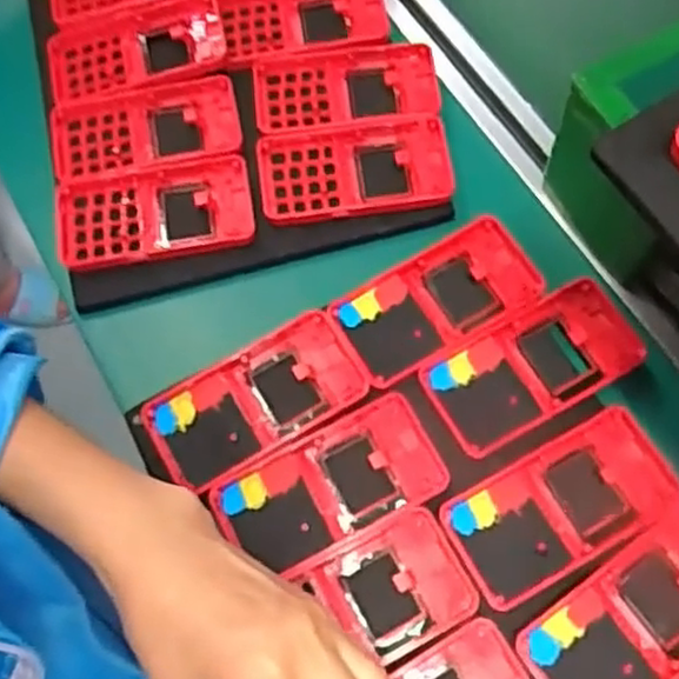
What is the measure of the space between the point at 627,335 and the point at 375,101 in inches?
9.30

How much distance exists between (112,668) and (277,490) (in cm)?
12.8

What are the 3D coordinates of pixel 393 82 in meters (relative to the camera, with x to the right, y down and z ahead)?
(0.038, -0.178, 0.570)

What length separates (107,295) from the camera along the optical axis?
1.715ft

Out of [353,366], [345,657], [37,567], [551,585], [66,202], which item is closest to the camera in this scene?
[345,657]

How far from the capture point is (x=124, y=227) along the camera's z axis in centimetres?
53.2

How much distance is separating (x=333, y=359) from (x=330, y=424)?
4.8 cm

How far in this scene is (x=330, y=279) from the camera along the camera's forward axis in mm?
567

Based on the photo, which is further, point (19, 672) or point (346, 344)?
point (346, 344)

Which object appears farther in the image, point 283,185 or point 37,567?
point 283,185

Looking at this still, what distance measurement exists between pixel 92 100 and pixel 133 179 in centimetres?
7.6

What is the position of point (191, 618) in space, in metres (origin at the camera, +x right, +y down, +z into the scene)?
(-0.059, 0.110, 0.329)

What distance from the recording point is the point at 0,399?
41.7 centimetres

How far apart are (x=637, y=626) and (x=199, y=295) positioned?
0.321 meters

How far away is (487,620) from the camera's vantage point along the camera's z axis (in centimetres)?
43.0

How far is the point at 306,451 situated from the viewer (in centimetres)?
46.9

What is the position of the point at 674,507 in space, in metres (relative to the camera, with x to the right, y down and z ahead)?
(0.179, 0.090, 0.446)

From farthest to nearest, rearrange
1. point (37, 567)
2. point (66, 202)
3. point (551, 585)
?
point (66, 202), point (551, 585), point (37, 567)

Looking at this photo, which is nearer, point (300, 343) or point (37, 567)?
point (37, 567)

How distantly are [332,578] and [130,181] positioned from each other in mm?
285

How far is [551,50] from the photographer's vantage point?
2.859ft

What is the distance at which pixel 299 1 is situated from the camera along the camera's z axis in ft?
1.951

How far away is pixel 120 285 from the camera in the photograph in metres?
0.522
